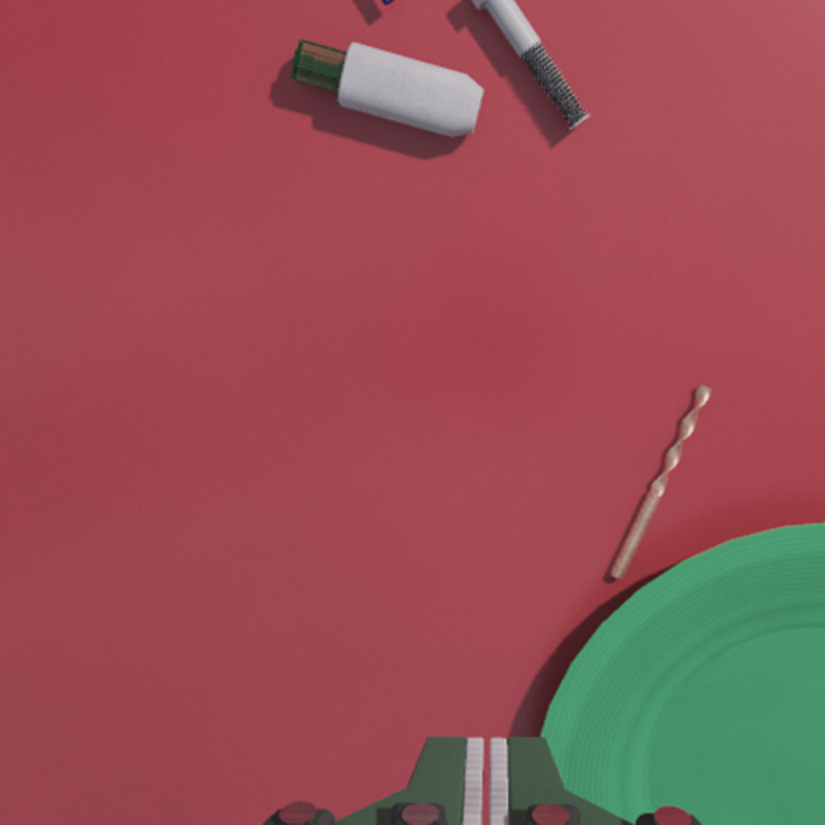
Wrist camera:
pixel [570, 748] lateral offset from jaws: right 2.8cm
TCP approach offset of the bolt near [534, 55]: 16.2cm
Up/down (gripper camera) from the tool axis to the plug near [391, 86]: up
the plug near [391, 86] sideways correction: left 2.9cm
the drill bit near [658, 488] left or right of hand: right
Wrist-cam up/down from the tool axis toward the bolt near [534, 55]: up
